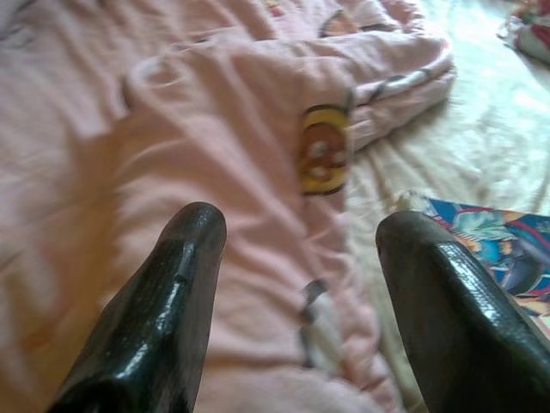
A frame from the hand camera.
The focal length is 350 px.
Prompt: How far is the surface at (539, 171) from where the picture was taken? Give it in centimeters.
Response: 48

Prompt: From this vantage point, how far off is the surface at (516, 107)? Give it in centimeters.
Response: 61

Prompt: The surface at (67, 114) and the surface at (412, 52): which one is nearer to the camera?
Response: surface at (67, 114)

